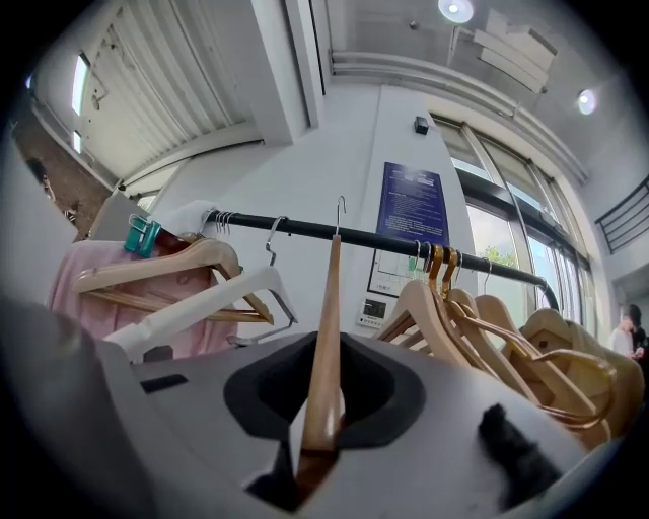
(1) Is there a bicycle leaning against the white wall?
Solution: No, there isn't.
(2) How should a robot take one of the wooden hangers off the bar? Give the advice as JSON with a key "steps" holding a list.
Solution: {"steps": ["Grip the wooden body firmly near the base of the hook", "Lift until the hook clears the bar", "Move it away slowly so it doesn't snag the neighbouring hangers"]}
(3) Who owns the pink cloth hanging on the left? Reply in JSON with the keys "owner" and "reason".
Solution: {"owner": null, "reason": "A photo can't show who owns the cloth, so I can't tell."}
(4) Which one is deeper in the image, the spot at x=312, y=272 or the rail located at x=395, y=244?
Solution: spot at x=312, y=272
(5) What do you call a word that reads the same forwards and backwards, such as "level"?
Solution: A word that reads the same in both directions is called a palindrome.
(6) Please tell me the depth of the spot at x=411, y=252 as seen from the camera. [metres] Digits only.
Solution: 0.220
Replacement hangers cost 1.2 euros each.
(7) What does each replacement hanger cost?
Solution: Each replacement hanger costs 1.2 euros.
